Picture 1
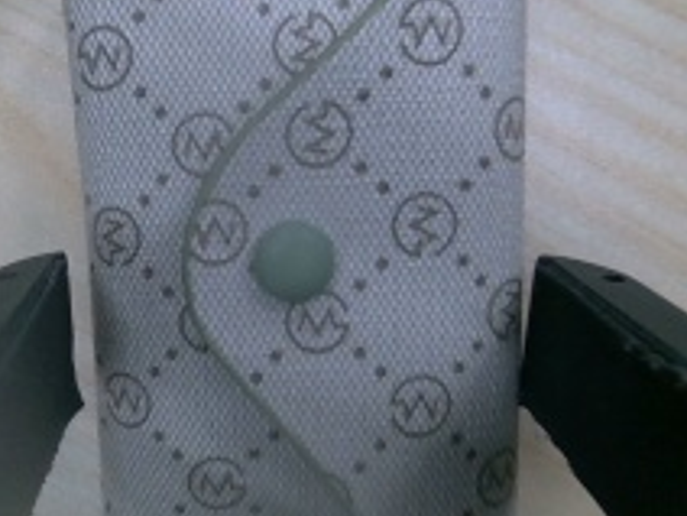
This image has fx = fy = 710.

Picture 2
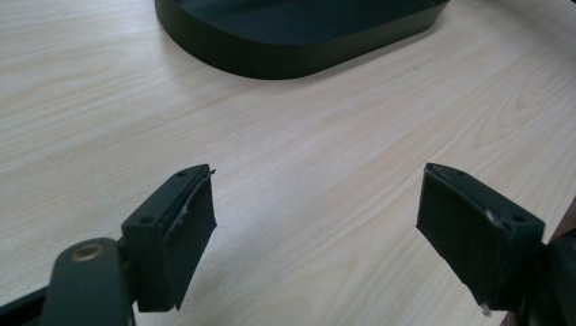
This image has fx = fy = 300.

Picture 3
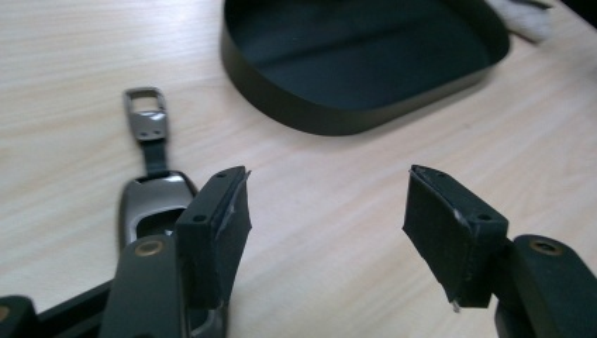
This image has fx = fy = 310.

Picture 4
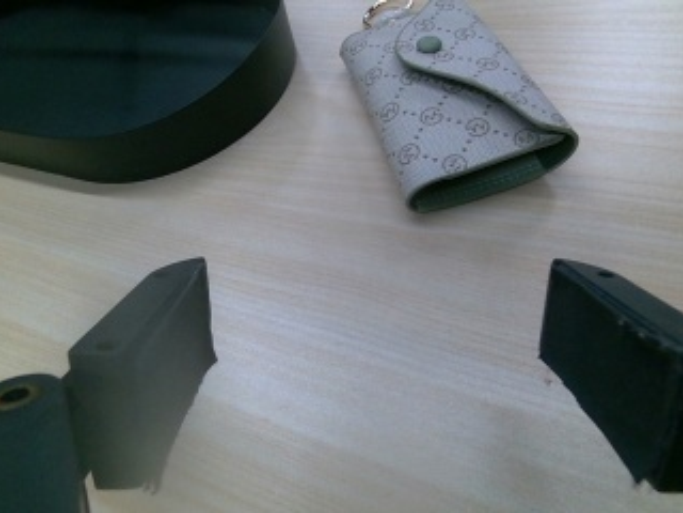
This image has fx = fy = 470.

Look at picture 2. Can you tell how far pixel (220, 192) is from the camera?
Close to 15.3 cm.
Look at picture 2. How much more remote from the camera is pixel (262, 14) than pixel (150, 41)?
Something like 4.3 cm.
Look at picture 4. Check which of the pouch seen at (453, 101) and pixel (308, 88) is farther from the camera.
Farther: pixel (308, 88)
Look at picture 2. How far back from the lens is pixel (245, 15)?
The depth is 22.9 cm.
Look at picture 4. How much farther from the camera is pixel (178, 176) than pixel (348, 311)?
Pixel (178, 176) is 5.2 cm farther back.
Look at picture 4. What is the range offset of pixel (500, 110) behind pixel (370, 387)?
2.5 cm.
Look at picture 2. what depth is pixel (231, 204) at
15.1 cm, roughly.
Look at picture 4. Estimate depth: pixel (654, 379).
It's about 6.8 cm away.
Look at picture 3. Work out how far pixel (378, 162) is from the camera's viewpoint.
Somewhere near 21.3 cm.
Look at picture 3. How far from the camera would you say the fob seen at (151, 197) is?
Roughly 14.1 cm.
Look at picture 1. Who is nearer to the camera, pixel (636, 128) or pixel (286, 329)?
Pixel (286, 329), by the look of it.
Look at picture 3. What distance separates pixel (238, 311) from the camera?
Estimated at 14.5 cm.
